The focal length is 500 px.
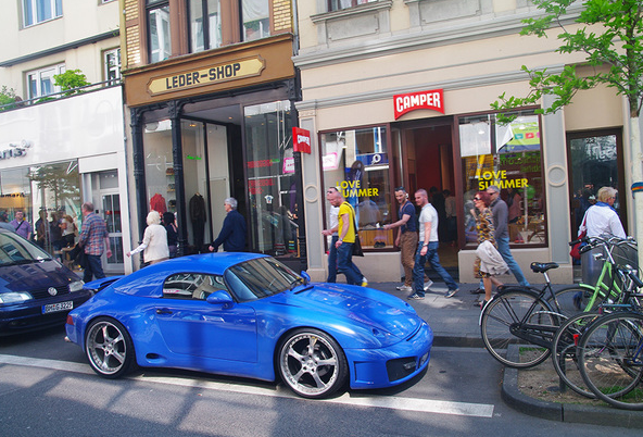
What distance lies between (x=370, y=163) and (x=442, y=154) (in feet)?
14.6

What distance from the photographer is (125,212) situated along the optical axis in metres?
14.0

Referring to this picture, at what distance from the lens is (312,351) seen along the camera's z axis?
4608 mm

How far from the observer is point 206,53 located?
12.2 meters

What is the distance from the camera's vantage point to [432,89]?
971 centimetres

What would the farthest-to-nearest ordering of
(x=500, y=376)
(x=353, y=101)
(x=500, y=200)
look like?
(x=353, y=101), (x=500, y=200), (x=500, y=376)

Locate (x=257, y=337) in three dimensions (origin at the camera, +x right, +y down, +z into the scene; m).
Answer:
(-0.61, 1.14, 4.80)

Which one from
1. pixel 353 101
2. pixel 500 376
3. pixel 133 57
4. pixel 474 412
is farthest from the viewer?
pixel 133 57

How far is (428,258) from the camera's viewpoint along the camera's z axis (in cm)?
864

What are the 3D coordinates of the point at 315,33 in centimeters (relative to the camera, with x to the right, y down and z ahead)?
(-13, -408, 1086)

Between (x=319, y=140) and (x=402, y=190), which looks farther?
(x=319, y=140)

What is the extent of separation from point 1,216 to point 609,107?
17.9 meters

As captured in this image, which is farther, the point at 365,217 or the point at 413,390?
the point at 365,217

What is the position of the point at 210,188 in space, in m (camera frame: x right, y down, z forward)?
(-3.29, -0.89, 14.71)

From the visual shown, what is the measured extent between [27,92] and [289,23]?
11.2 meters

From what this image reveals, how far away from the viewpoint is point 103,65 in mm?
15193

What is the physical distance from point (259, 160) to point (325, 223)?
262cm

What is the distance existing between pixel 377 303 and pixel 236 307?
148 cm

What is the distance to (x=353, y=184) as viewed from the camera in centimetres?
1063

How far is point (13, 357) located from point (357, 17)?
8.66m

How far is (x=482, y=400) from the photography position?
4484 mm

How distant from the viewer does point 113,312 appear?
547 cm

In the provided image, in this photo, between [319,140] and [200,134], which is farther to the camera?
[200,134]
